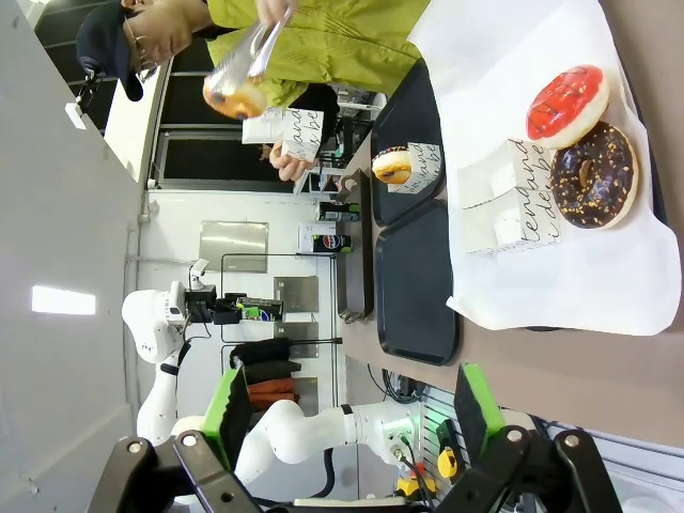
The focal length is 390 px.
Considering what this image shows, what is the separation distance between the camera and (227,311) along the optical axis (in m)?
0.85

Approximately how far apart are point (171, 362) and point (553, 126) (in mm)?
919

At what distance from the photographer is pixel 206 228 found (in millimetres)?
4807

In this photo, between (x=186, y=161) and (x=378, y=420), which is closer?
(x=378, y=420)

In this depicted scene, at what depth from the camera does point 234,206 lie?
4913mm

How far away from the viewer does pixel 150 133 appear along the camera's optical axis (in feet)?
14.64

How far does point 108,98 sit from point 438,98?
5053 millimetres

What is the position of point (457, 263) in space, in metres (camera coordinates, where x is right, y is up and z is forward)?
(0.143, 0.001, 0.467)

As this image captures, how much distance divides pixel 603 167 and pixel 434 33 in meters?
0.36

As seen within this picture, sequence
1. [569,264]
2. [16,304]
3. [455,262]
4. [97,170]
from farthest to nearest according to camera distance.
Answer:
[97,170]
[16,304]
[455,262]
[569,264]

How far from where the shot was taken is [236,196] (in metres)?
4.93

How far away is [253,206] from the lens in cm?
496.1

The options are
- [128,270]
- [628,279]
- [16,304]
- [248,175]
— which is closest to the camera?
[628,279]

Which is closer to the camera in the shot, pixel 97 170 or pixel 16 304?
pixel 16 304

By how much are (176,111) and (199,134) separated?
50.6 centimetres

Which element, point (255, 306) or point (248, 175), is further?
point (248, 175)

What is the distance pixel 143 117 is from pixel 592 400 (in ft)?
17.13

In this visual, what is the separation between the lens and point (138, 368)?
4.18 meters

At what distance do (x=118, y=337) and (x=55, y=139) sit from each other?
91.03 inches

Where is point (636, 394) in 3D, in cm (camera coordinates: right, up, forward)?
(24.8, -11.1, 24.7)

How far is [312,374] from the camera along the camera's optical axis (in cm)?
476.3

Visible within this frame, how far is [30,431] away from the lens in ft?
6.57

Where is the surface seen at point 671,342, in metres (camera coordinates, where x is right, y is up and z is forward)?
(0.256, -0.061, 0.218)
